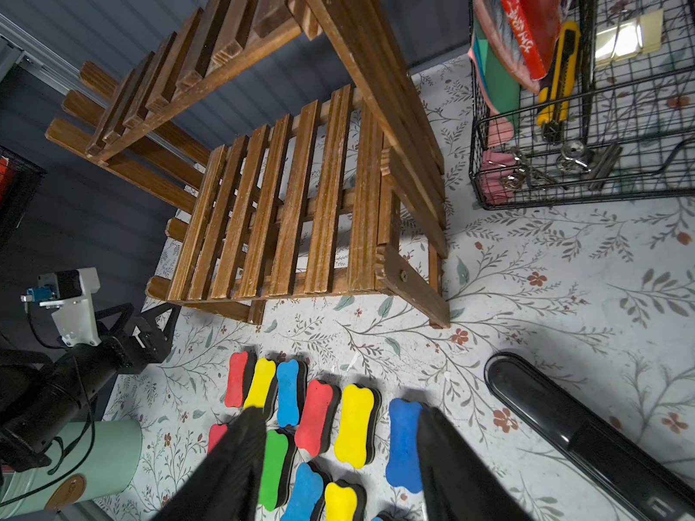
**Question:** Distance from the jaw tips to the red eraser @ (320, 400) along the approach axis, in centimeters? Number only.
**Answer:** 17.2

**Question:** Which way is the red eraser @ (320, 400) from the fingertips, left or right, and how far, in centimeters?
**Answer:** 2.9 left

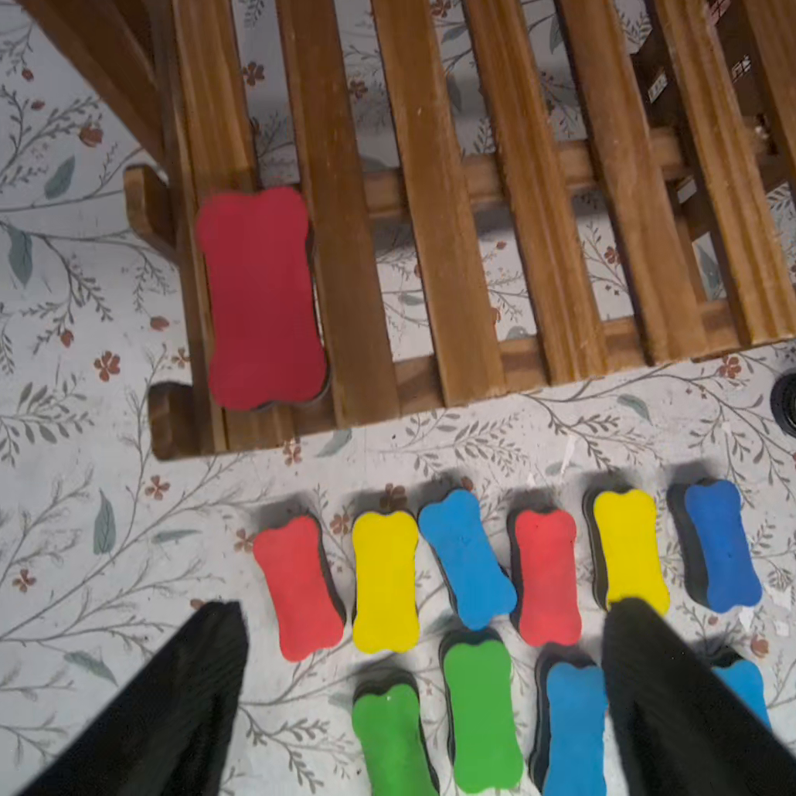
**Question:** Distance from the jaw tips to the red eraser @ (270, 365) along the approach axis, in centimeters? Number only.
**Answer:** 8.5

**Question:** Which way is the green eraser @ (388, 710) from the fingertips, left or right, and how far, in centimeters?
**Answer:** 1.5 left

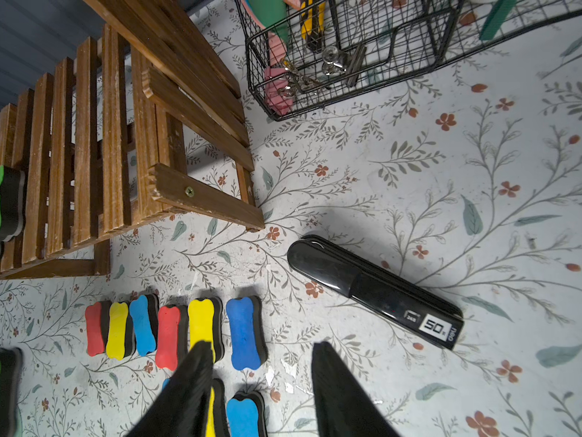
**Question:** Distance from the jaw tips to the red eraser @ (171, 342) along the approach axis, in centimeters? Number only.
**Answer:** 14.7

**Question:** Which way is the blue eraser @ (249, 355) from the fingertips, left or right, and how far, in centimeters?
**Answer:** 1.7 left

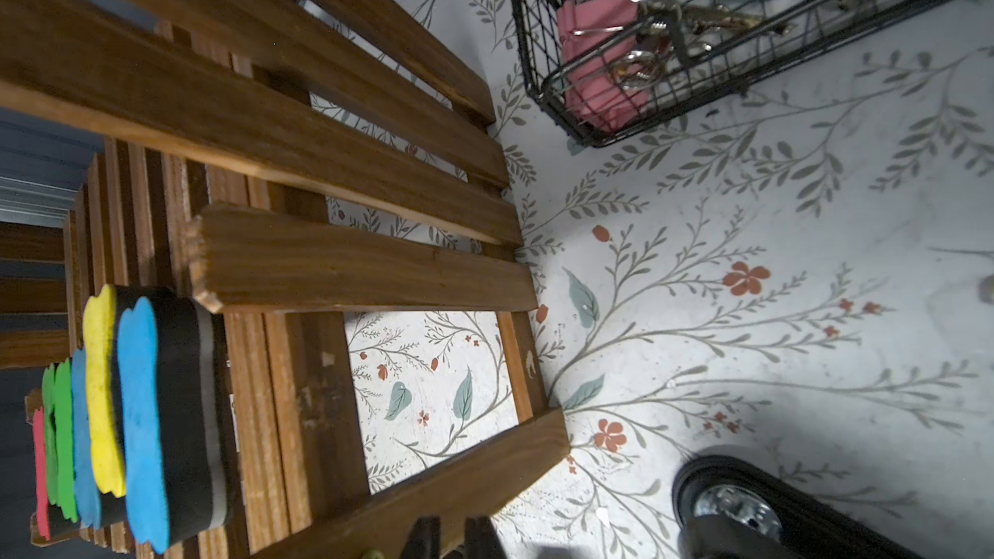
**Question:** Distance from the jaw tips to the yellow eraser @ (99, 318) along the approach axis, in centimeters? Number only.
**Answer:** 6.4

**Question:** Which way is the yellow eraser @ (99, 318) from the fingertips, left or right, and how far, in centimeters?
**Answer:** 13.3 left

